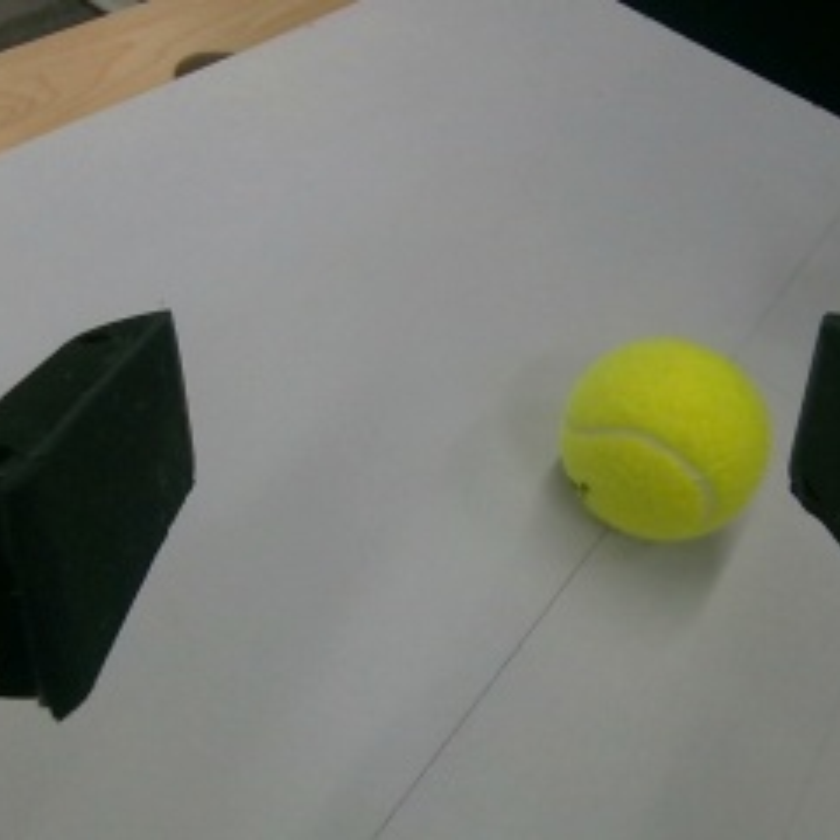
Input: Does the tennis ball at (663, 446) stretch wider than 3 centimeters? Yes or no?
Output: yes
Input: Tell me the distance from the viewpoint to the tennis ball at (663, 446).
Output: 225 millimeters
